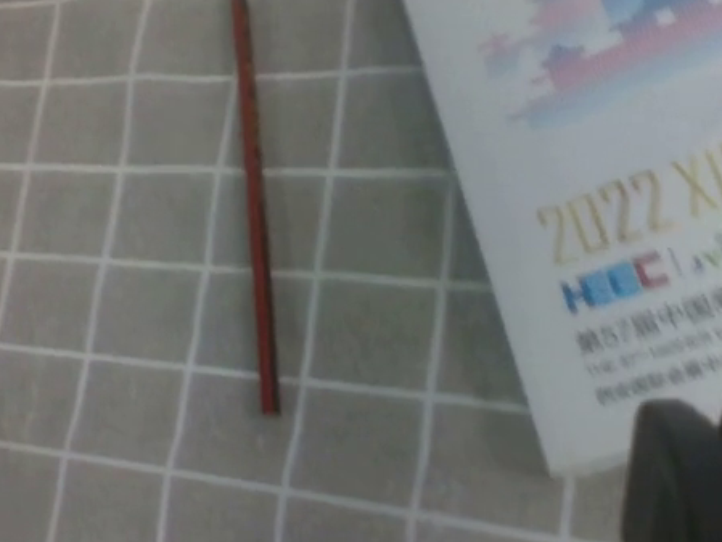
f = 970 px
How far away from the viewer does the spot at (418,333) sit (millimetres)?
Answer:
Roughly 339 mm.
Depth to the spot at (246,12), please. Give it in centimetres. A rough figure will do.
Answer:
Roughly 40 cm.
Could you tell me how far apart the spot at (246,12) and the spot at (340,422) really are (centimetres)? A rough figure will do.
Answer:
Roughly 17 cm.
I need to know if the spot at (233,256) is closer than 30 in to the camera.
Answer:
Yep.
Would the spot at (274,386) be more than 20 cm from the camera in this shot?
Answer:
Yep.
